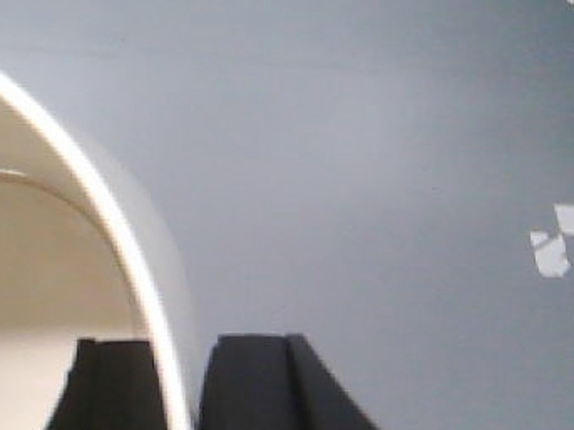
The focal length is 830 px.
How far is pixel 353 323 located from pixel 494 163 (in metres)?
0.366

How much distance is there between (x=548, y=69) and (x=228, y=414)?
1433mm

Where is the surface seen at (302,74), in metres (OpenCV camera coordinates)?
(0.025, -0.237, 1.396)

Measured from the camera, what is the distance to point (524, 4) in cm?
152.6

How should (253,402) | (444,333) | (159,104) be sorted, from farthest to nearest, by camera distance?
(159,104) → (444,333) → (253,402)

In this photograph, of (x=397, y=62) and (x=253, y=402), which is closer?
(x=253, y=402)

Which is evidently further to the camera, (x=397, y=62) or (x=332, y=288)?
(x=397, y=62)

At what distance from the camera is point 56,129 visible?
0.425 feet

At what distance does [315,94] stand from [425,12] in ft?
0.934

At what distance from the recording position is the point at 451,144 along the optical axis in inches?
52.86

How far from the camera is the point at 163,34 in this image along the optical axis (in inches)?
55.86

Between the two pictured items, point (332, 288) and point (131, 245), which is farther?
point (332, 288)

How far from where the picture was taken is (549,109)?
1396 millimetres

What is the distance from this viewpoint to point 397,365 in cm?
113.4

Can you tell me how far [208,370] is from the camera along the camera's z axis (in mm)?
112

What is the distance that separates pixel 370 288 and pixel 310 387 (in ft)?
3.583

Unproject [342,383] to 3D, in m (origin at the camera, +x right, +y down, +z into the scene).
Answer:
(0.070, 0.220, 1.112)

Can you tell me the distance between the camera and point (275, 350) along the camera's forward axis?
0.118 m

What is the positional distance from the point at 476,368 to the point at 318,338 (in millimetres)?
207

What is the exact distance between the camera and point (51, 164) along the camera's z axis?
0.174 m

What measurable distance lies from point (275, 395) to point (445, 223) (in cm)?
117.6

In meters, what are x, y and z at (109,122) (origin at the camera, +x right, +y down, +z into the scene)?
(-0.284, -0.148, 1.304)

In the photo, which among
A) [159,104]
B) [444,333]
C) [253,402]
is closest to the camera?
[253,402]
